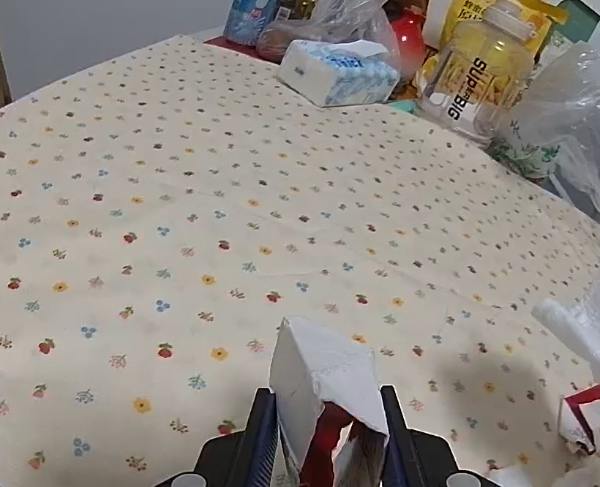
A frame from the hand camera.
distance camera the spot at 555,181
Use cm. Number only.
71.8
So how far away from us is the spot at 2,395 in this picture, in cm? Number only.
15.0
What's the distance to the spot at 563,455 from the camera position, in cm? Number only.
22.2
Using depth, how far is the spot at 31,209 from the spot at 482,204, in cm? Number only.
43.2
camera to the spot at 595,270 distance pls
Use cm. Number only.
46.4
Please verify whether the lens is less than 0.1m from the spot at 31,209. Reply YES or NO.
NO.
